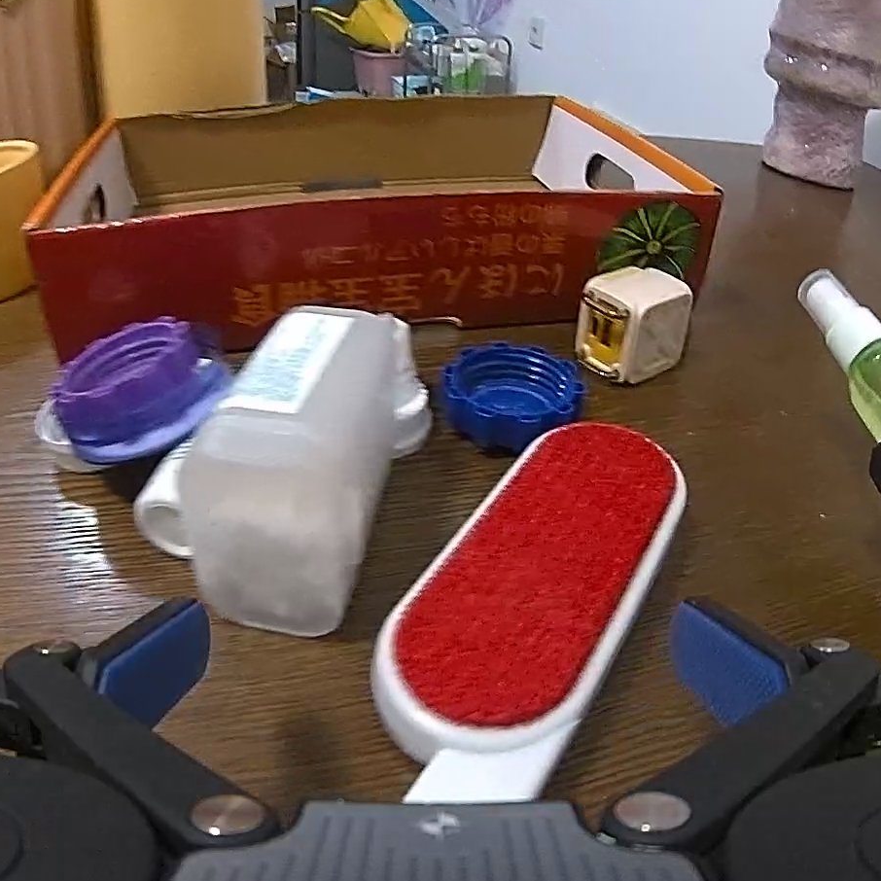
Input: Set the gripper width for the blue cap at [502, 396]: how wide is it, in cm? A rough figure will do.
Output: I'd say 5 centimeters.
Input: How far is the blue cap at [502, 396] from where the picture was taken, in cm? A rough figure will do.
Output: Estimated at 28 centimeters.
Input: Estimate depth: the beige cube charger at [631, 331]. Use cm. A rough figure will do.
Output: The beige cube charger at [631, 331] sits about 30 centimeters away.
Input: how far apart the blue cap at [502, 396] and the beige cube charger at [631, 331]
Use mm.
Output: The distance is about 65 millimeters.
